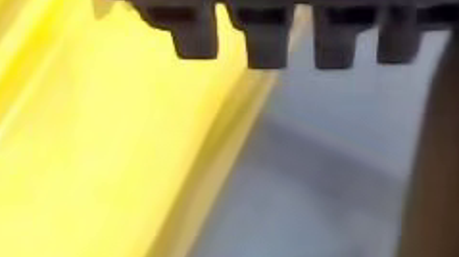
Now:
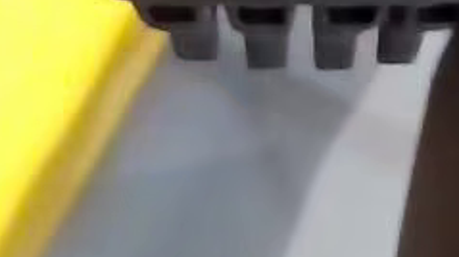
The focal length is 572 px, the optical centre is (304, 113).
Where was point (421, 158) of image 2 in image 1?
on the gripper
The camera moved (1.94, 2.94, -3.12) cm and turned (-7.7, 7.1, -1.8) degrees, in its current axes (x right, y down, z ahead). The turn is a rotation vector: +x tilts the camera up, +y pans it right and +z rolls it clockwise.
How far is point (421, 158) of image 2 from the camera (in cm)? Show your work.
In image 1: it moves with the camera, so can't triangulate
Depth ~ 6.8 cm
